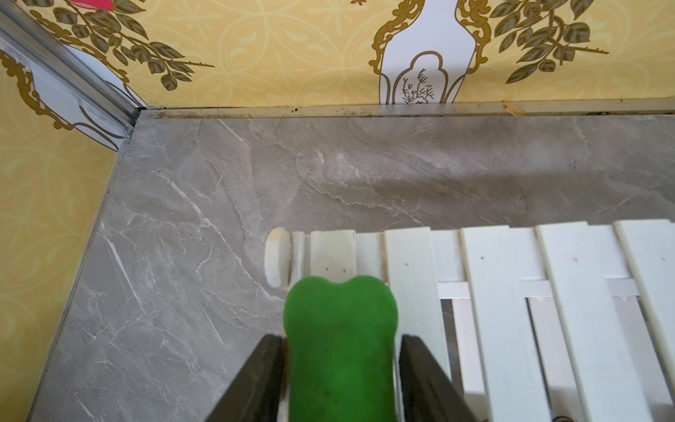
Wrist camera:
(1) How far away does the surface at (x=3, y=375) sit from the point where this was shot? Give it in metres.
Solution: Maybe 0.40 metres.
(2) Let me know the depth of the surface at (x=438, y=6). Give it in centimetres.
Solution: Maybe 33 centimetres.
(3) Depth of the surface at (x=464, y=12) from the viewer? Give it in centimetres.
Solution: Estimated at 34 centimetres.
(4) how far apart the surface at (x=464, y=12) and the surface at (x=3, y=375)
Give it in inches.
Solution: Best guess: 29 inches.
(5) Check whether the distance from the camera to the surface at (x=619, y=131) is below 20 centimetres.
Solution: No
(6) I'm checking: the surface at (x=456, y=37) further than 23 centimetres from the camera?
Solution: Yes
